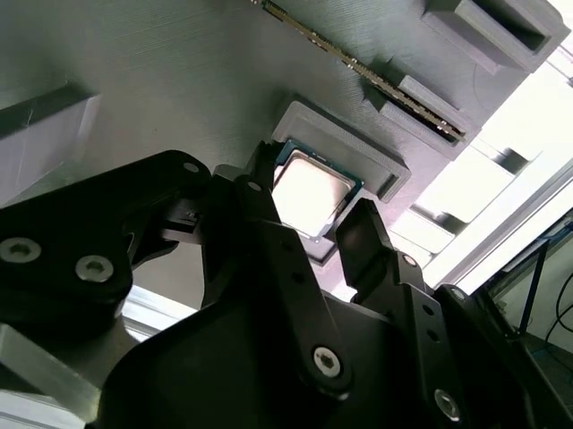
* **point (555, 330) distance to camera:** 126 cm
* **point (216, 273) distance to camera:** 10 cm
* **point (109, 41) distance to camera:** 13 cm
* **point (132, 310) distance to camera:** 22 cm
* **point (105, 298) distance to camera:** 6 cm
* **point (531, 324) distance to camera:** 124 cm
